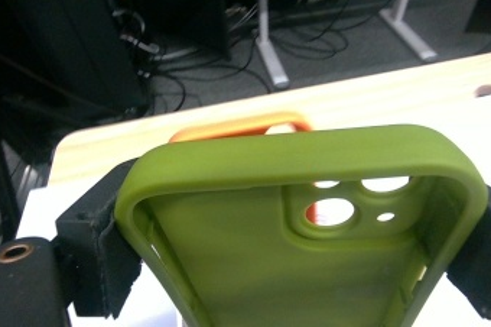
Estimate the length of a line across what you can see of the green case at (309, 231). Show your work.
Physical size ~ 7.7 cm
Edges: (132, 244), (478, 219)
Size in the image = sqrt((478 - 132)**2 + (244 - 219)**2) = 347 px
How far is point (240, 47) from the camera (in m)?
1.622
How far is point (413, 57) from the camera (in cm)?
147.7
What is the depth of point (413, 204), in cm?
7.7
